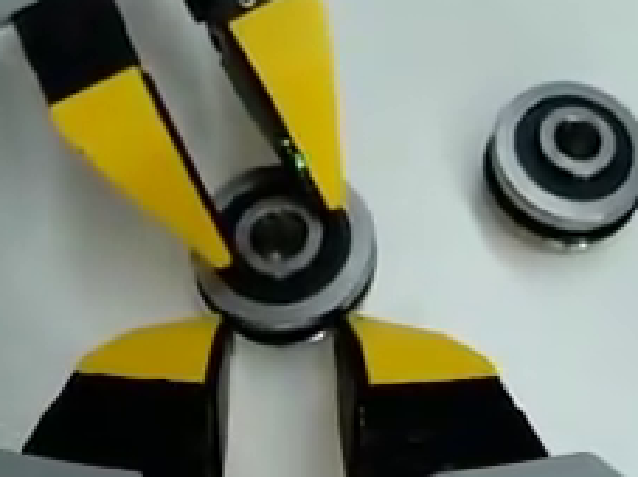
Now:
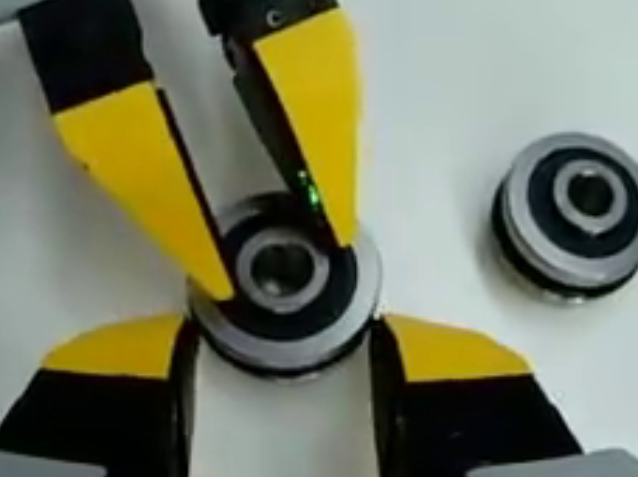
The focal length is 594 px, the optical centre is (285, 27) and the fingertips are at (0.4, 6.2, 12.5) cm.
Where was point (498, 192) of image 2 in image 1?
[489, 143]
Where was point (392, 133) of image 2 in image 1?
[382, 97]
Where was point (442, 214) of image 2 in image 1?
[435, 168]
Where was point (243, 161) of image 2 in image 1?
[239, 138]
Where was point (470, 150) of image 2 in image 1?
[459, 105]
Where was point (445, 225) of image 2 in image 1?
[439, 178]
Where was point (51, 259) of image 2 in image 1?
[70, 247]
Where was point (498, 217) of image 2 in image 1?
[489, 167]
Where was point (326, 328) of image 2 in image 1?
[324, 287]
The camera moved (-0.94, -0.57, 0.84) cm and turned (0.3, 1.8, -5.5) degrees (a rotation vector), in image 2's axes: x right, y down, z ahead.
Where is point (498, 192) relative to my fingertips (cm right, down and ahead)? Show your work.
Match in image 1: (489, 143)
Lens distortion: too large to triangulate
Depth ≈ 13.6 cm
Right of the camera ≈ 5.3 cm
Down from the camera ≈ 4.1 cm
From the fingertips = (right, down, depth) − fingertips = (5.3, 4.1, 13.6) − (0.4, 6.2, 12.5) = (4.9, -2.1, 1.1) cm
Between the fingers? no
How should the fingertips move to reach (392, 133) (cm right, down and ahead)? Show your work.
Match in image 1: (382, 97)
Lens distortion: small
With the camera's turn undone = (382, 97) rotated by (-0.3, -1.8, 5.5) degrees = (356, 108)
Disparity in x = 356 − 392 = -36 px
Pixels from centre = 356 − 285 = 71 px
Depth = (focal length × move right − pixels from centre × move ahead) / disparity = (594 × (-0.94) − 71 × 0.84) / (-36) = (-558.36 − 59.64) / (-36) = -618 / (-36) = 17.2 cm
Right of the camera = (x − centre x) × depth / focal length = (392 − 285) × 17.2 / 594 = 3.1 cm
Down from the camera = (y − centre y) × depth / focal length = (133 − 27) × 17.2 / 594 = 3.1 cm
From the fingertips = (right, down, depth) − fingertips = (3.1, 3.1, 17.2) − (0.4, 6.2, 12.5) = (2.7, -3.1, 4.7) cm
Between the fingers? no
